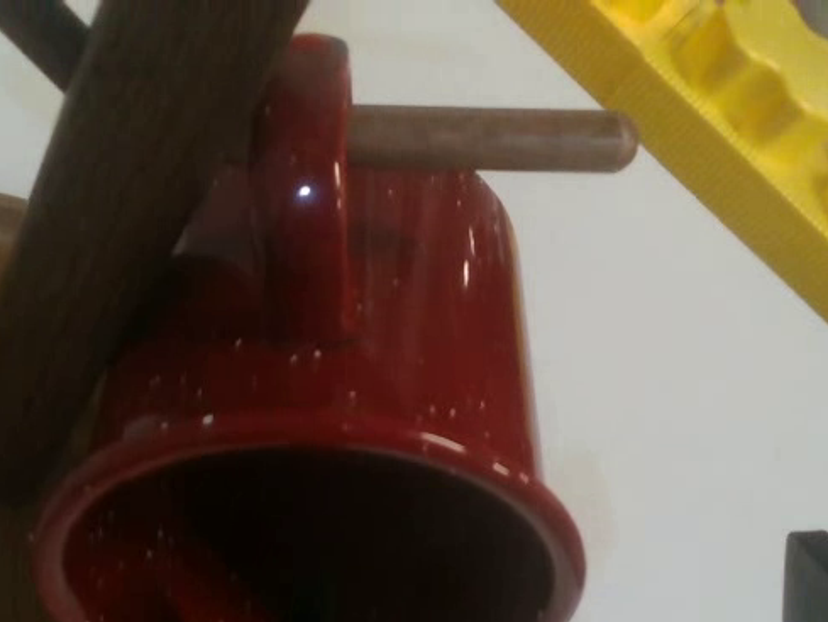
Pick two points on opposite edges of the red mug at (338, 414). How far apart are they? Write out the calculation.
Actual size ≈ 8.2 cm
Edges: (155, 314), (579, 545)
Apparent size = sqrt((579 - 155)^2 + (545 - 314)^2) = 483 px
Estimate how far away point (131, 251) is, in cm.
17.0
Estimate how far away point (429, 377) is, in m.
0.17
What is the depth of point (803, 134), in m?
0.74
